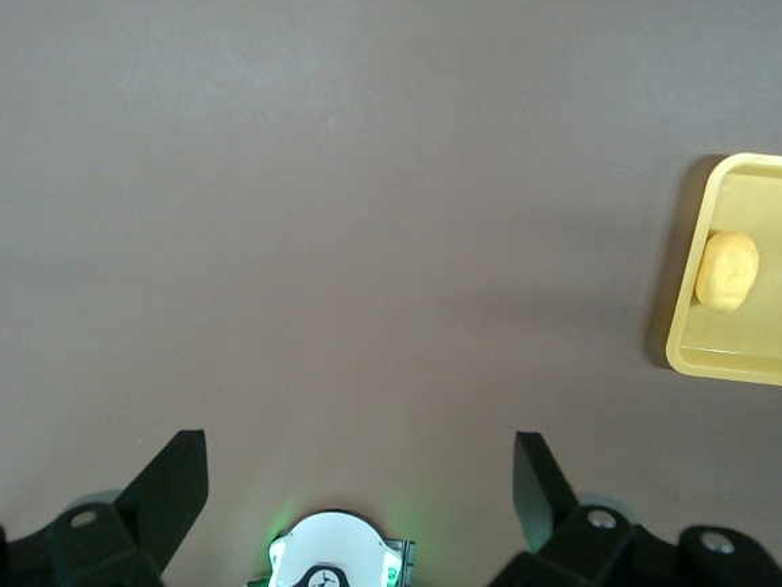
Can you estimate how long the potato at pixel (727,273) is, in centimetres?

9.2 cm.

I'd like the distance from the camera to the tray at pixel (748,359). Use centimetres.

61.7 cm.

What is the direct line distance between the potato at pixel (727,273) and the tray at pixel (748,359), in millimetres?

118 mm.

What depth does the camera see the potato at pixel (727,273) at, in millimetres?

585 mm.

